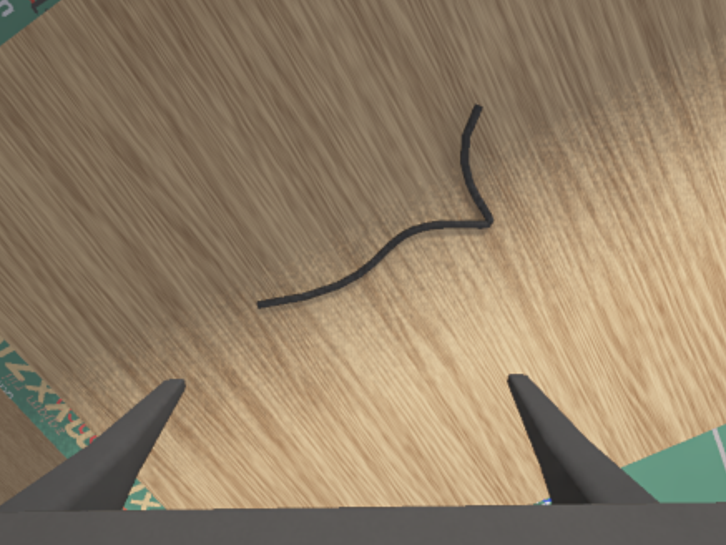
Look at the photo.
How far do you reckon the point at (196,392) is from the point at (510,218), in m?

Around 0.202m.

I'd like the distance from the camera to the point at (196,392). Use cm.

Around 26.9cm.

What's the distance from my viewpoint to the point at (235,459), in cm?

28.6cm or so.

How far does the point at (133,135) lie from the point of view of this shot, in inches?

I'd say 8.7in.

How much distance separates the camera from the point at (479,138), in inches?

Maybe 8.5in.

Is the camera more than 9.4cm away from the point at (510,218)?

Yes

